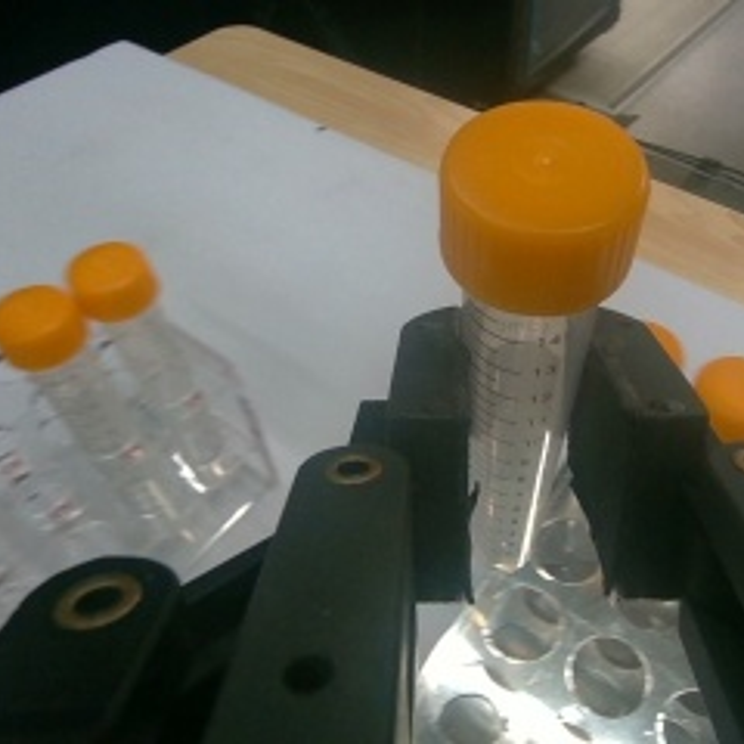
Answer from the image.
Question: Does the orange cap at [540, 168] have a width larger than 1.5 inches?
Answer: no

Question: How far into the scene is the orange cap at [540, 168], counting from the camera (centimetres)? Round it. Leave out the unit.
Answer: 6

